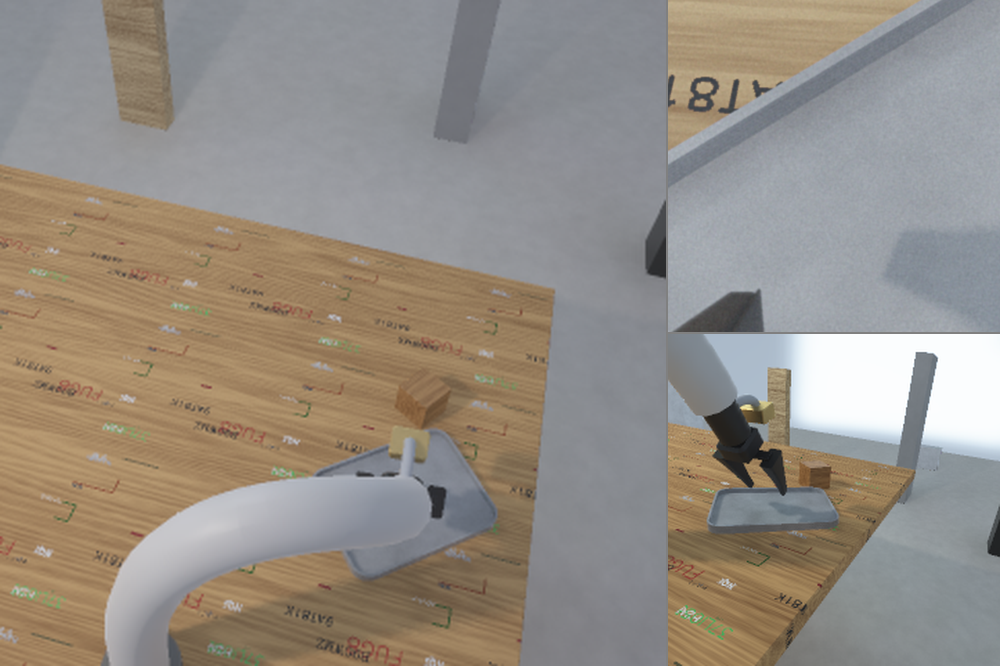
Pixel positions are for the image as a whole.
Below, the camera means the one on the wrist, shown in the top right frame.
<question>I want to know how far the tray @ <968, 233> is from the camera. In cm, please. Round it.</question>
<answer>16</answer>
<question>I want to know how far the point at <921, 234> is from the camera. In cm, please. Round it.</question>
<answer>16</answer>
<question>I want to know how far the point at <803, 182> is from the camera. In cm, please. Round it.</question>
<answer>18</answer>
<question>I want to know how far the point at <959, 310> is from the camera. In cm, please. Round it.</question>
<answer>16</answer>
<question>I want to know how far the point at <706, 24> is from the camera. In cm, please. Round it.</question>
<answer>20</answer>
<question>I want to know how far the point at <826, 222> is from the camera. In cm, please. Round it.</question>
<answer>17</answer>
